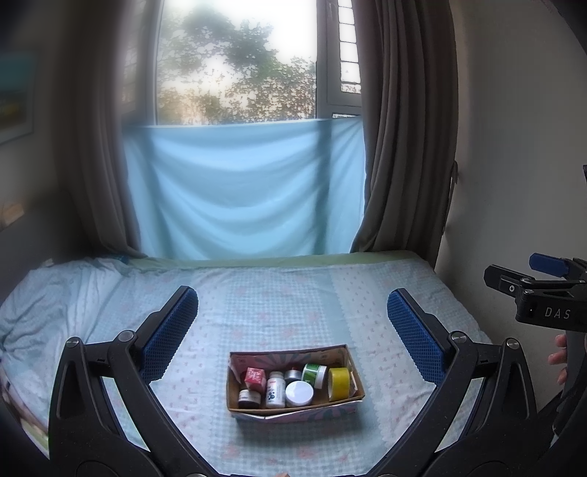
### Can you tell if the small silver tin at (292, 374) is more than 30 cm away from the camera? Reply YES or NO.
YES

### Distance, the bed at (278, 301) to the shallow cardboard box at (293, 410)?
I get 45.6 cm.

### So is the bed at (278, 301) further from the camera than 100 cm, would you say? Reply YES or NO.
NO

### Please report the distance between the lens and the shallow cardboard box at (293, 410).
Roughly 37.3 cm.

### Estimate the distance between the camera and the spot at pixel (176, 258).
About 125.7 cm from the camera.

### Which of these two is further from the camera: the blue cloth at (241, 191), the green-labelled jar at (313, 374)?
Farther: the blue cloth

